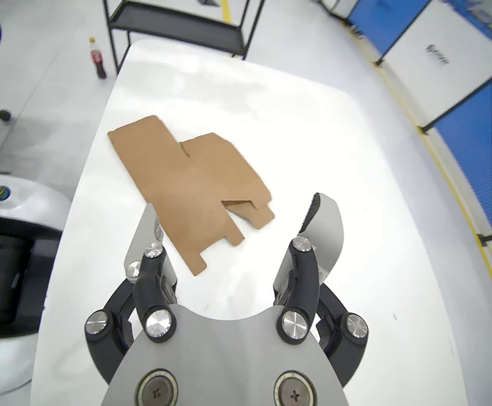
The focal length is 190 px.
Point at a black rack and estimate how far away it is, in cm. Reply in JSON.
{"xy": [130, 16], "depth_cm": 99.4}
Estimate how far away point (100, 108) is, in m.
1.086
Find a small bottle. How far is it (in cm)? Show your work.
Position in the image: (96, 55)
Edges: (91, 37), (102, 78)
Apparent size = √((102 − 91)² + (78 − 37)²) = 42 px
Real size ≈ 23.8 cm
Depth = focal length × real size / apparent size = 190 × 23.8 / 42 = 107.7 cm
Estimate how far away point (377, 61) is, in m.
2.560
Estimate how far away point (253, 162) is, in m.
0.308
